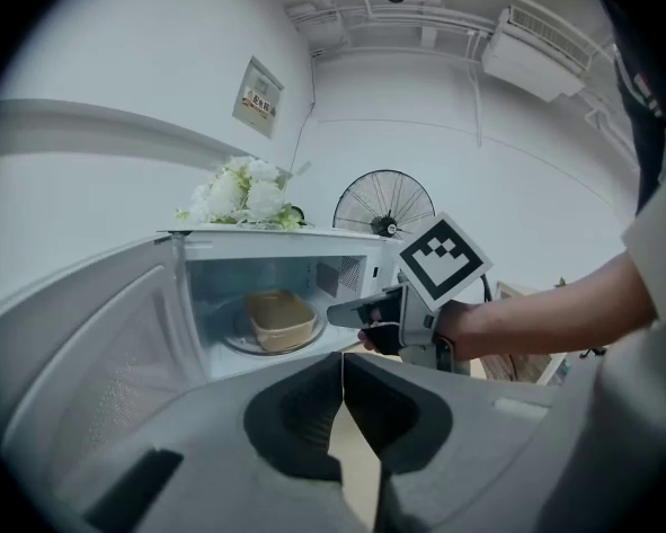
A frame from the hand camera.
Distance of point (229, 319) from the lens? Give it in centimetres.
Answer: 34.9
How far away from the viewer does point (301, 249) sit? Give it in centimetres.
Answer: 23.7
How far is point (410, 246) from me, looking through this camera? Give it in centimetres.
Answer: 14.1
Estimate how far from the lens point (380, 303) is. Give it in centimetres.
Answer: 16.8
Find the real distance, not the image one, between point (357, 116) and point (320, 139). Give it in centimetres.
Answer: 45.0
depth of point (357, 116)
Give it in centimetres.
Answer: 140.5
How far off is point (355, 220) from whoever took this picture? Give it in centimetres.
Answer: 113.4
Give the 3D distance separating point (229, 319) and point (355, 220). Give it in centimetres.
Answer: 98.0
